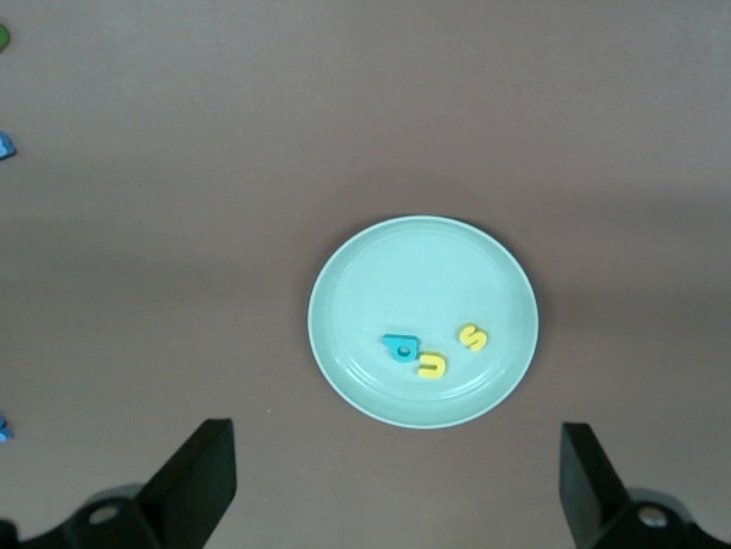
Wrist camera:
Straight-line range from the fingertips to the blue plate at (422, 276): 32.9 cm.
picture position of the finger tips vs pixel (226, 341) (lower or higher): Lower.
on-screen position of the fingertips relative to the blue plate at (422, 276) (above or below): Below.
